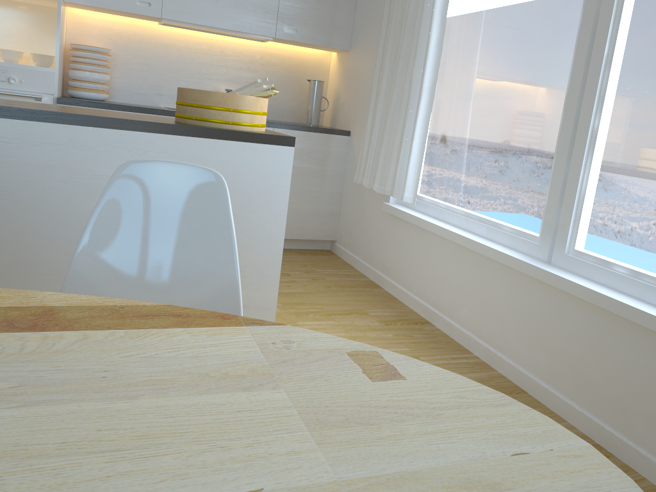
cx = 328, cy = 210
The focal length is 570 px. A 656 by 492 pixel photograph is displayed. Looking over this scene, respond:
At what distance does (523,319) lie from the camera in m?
2.46

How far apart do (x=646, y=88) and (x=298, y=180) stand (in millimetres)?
2543

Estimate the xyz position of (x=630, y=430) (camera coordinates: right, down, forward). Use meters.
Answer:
(1.04, 0.76, 1.95)

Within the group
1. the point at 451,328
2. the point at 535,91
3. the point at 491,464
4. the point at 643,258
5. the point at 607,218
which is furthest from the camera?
the point at 451,328

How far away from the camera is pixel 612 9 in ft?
7.18

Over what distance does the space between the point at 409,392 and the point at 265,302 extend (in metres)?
1.67

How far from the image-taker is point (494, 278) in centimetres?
265

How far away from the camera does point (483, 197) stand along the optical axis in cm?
291

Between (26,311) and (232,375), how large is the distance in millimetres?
337

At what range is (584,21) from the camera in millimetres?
2312

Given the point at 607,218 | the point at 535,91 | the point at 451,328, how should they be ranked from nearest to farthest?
the point at 607,218, the point at 535,91, the point at 451,328

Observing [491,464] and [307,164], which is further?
[307,164]

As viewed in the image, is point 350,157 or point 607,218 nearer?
point 607,218

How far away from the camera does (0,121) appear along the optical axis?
1864 millimetres

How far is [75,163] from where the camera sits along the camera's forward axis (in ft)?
6.47

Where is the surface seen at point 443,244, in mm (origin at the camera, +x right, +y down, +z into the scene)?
(623, 184, 3057)

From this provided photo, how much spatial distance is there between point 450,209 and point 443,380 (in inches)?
97.1

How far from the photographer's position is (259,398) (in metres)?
0.65

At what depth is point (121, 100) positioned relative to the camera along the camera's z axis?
165 inches

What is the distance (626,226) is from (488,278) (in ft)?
2.39

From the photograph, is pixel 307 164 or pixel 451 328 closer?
pixel 451 328

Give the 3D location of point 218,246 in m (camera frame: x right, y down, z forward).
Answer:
(-0.26, 0.09, 1.33)

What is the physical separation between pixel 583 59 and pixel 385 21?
1.66 m
